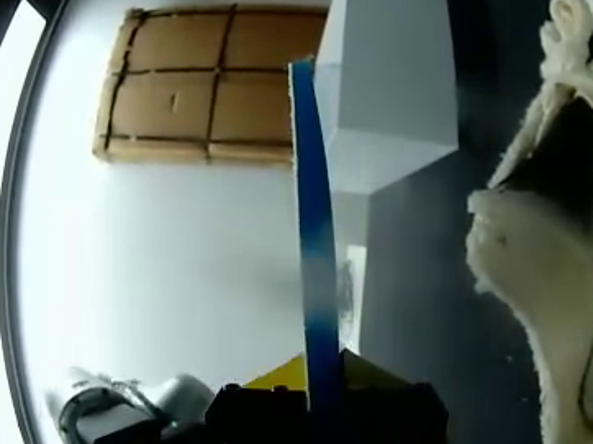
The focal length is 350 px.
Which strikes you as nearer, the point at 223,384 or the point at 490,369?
the point at 490,369

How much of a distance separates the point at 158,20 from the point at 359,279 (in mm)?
1614

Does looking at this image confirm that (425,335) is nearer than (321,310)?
No

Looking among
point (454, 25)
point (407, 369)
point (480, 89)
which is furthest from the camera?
point (407, 369)

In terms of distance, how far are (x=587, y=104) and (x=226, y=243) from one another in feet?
4.990

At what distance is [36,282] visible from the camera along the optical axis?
149.9cm

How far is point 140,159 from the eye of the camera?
152.4cm

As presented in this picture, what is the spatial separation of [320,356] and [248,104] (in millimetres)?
1488

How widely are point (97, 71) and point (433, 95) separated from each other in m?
1.933

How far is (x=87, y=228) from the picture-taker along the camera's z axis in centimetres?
153.6

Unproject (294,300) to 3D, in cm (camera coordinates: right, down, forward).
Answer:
(-1.4, 35.7, 154.9)

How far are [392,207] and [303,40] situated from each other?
1219 millimetres

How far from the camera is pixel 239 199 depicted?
5.119ft

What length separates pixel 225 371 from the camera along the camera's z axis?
4.969 feet

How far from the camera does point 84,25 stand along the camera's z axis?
1628mm

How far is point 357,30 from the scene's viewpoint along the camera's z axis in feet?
1.152

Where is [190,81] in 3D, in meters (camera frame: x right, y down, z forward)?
(-0.497, -0.647, 1.457)

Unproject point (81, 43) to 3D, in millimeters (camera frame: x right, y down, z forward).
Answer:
(-1348, -1087, 1615)

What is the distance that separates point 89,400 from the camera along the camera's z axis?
263mm

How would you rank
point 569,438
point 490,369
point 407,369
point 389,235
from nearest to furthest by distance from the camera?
point 569,438
point 490,369
point 407,369
point 389,235

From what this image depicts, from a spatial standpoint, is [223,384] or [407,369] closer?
[407,369]

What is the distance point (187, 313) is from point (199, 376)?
1.028 ft

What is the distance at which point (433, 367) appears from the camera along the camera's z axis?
1.184ft
